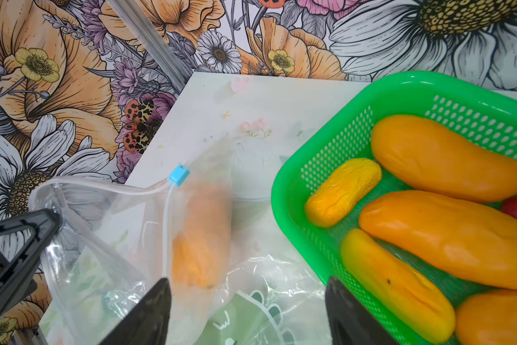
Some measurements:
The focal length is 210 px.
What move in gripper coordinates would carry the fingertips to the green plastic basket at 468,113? Right 25.9 cm, up 2.9 cm, forward 18.7 cm
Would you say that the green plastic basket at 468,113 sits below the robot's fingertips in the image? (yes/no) No
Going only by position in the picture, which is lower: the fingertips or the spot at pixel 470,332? The spot at pixel 470,332
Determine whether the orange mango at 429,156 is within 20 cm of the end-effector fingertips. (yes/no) No
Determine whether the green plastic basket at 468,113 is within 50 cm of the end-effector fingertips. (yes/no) Yes
